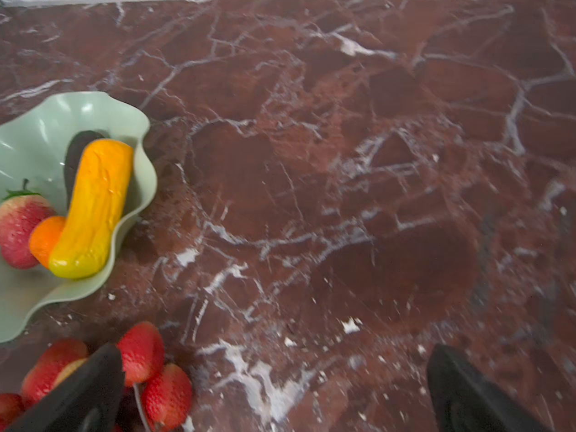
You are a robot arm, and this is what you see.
closer_to_gripper the small orange at (47, 231) or the red fruit at (166, 398) - The red fruit
